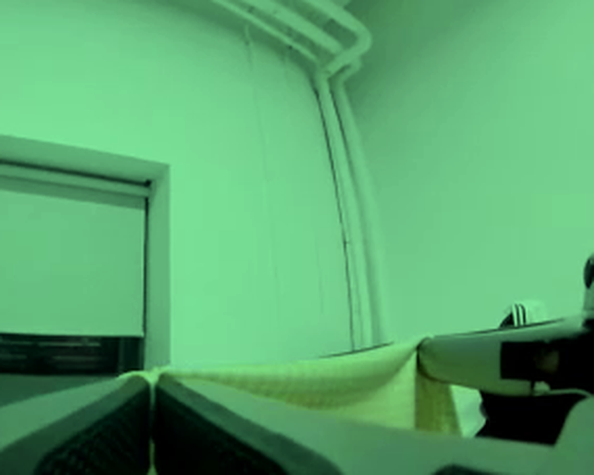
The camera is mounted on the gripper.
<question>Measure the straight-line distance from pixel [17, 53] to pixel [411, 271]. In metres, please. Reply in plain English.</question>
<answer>Estimated: 2.14 metres.</answer>
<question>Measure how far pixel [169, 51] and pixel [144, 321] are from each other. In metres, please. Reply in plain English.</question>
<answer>My estimate is 1.24 metres.</answer>
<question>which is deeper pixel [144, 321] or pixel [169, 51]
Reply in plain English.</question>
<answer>Pixel [169, 51] is further.</answer>
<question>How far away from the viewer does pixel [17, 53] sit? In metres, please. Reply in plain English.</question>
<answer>It's roughly 0.73 metres from the lens.</answer>
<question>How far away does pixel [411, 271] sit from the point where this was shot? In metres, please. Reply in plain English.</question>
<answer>Looks like 1.86 metres.</answer>
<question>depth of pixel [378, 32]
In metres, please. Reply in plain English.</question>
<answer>I'd say 2.11 metres.</answer>
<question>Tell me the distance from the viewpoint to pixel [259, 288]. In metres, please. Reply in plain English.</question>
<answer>Roughly 1.31 metres from the viewpoint.</answer>
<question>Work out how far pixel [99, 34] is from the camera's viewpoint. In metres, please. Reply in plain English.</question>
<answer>That's 1.01 metres.</answer>
